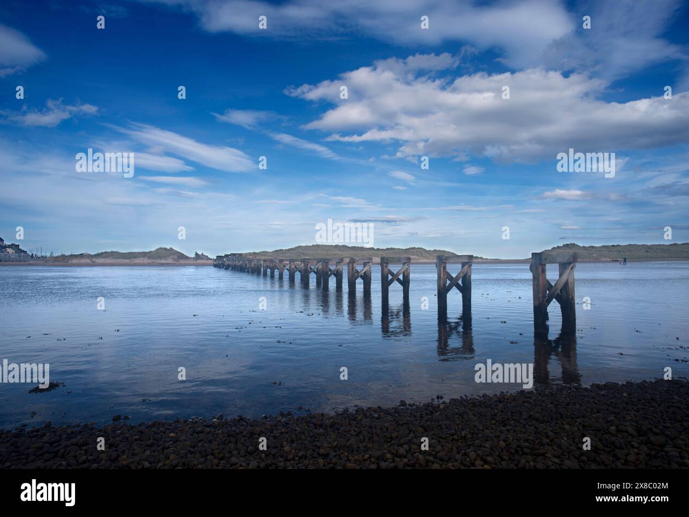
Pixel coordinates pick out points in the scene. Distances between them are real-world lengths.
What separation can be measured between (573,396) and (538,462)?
4.19 meters

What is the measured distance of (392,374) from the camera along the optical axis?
12.8 metres

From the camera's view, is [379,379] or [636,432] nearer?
[636,432]

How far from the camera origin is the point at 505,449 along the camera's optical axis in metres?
6.72

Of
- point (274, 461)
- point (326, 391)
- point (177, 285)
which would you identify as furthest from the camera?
point (177, 285)

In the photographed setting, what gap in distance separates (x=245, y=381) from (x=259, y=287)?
3868 cm

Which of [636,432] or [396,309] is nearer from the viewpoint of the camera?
[636,432]

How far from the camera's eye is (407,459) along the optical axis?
6.47 m

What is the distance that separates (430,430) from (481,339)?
37.2 ft

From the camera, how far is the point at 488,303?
32405 mm

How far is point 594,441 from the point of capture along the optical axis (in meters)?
6.86

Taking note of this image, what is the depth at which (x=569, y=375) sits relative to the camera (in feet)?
40.8

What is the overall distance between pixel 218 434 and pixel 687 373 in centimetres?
1298

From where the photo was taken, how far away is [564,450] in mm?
6643

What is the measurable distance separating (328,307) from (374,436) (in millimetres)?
22903

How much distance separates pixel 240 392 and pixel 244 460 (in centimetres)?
472

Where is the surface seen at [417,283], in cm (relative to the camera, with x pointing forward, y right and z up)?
(6850, 1170, -405)

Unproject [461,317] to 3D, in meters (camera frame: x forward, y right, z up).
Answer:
(25.11, 6.90, -3.53)

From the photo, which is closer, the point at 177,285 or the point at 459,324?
the point at 459,324

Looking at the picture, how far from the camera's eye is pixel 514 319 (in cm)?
2390

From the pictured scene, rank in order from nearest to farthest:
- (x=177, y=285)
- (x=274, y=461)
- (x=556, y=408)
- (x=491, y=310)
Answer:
(x=274, y=461) < (x=556, y=408) < (x=491, y=310) < (x=177, y=285)

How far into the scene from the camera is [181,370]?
1332cm

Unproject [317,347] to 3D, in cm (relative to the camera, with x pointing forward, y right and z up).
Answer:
(1693, -107, -354)
